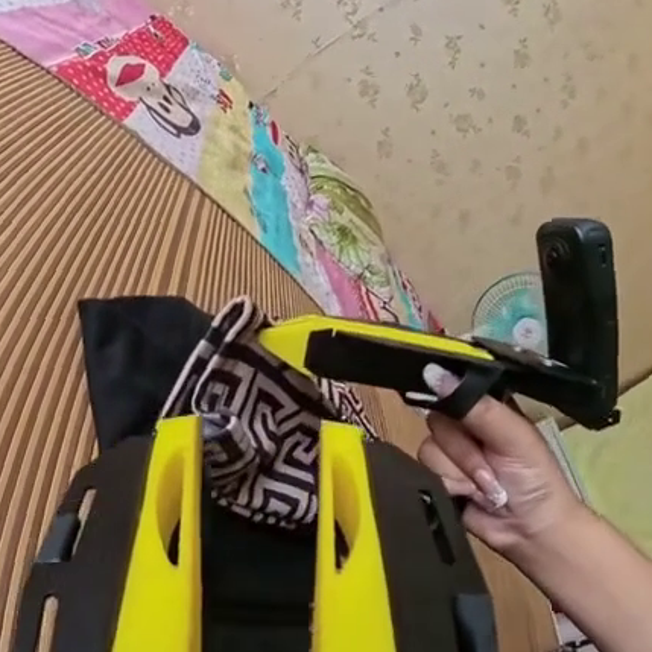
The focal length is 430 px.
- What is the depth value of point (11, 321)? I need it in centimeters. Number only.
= 20.0
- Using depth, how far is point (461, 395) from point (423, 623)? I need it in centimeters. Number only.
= 16.1
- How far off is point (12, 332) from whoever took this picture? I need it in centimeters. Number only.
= 19.7
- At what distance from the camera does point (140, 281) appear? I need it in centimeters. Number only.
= 32.2
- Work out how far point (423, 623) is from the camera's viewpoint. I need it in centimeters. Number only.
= 6.3
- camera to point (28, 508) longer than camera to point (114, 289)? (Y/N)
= N.
